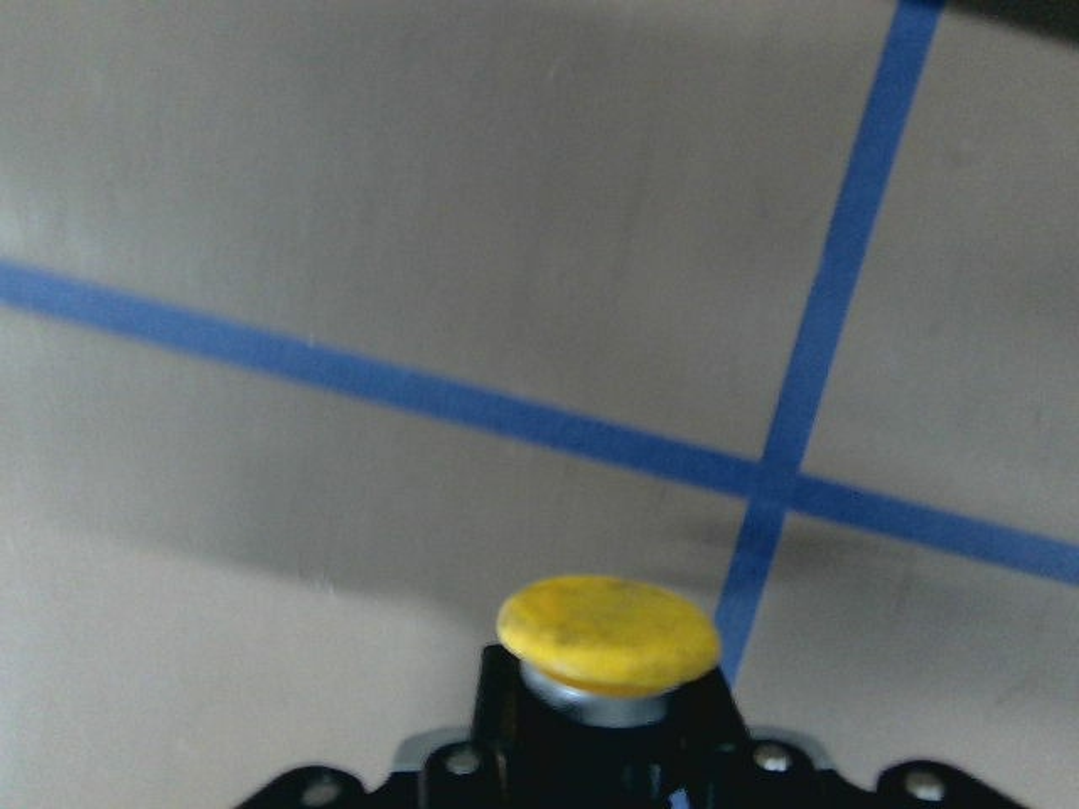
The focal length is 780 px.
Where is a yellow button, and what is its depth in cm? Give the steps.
Position in the image: (604, 636)
Endpoints: (499, 637), (719, 637)
Apparent size = 719 − 499 = 220 px
Physical size ≈ 4.0 cm
Distance = focal length × physical size ÷ apparent size = 780 × 4.0 ÷ 220 = 14.2 cm
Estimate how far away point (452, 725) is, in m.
0.201
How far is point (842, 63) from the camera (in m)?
0.177
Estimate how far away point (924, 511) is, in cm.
19.3
